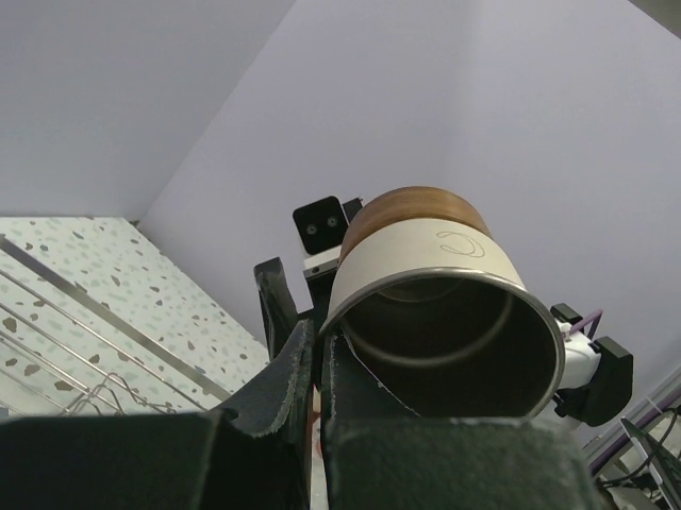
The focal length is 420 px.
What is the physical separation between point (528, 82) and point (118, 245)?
0.829 meters

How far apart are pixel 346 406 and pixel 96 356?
573 millimetres

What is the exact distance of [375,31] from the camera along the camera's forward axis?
81.2 centimetres

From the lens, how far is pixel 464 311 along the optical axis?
0.177 meters

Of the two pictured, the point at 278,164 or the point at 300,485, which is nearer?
the point at 300,485

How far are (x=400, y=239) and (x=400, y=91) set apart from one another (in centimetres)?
75.6

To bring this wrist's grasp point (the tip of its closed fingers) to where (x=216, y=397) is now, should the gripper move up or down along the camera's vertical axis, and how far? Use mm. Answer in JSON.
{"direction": "down", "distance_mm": 190}

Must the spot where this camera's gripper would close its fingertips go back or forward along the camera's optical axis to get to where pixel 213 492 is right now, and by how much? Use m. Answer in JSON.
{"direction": "back", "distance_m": 0.113}

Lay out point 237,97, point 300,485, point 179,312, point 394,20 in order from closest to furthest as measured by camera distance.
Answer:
1. point 300,485
2. point 179,312
3. point 394,20
4. point 237,97

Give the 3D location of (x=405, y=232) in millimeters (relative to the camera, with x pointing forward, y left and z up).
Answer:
(138, -19, 9)

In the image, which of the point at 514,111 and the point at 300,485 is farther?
the point at 514,111

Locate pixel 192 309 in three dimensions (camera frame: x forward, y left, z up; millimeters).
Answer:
(781, 293, -97)

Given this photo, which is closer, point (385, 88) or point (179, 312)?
point (179, 312)

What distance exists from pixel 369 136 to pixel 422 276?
76.3 cm

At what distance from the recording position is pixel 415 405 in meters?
0.157

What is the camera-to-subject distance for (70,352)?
20.14 inches

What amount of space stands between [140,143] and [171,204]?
0.187 m

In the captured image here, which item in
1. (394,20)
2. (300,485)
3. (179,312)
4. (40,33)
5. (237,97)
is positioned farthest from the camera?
(237,97)

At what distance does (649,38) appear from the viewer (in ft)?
2.335

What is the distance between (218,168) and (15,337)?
0.530m

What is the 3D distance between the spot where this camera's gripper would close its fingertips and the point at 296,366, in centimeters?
4.8

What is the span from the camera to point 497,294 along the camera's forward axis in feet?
0.539

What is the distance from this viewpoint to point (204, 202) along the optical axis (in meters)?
0.923

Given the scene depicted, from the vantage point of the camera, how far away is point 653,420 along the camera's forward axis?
0.743 m

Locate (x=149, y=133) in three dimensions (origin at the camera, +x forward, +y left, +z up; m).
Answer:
(0.777, 0.373, 0.236)

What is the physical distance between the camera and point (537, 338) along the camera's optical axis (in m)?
0.142

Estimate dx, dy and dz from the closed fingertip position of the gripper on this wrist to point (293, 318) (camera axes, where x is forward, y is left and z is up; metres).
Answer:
(0.082, 0.022, -0.009)
